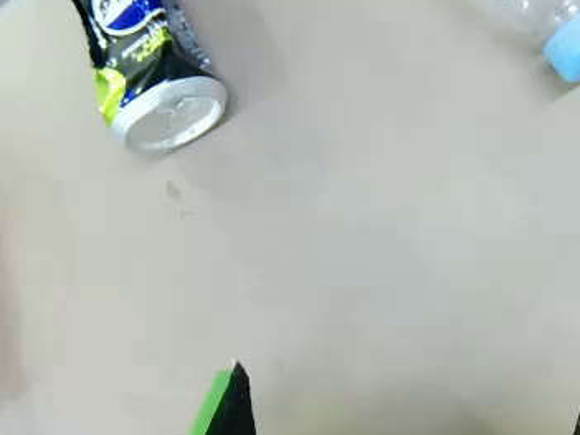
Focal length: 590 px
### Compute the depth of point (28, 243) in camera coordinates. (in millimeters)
~301 mm

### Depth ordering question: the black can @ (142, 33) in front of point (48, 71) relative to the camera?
yes

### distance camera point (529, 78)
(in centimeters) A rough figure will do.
~24 cm

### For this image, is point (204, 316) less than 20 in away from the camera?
yes

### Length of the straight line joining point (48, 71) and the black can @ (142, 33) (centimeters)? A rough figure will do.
~10 cm

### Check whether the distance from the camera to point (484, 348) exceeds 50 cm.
no

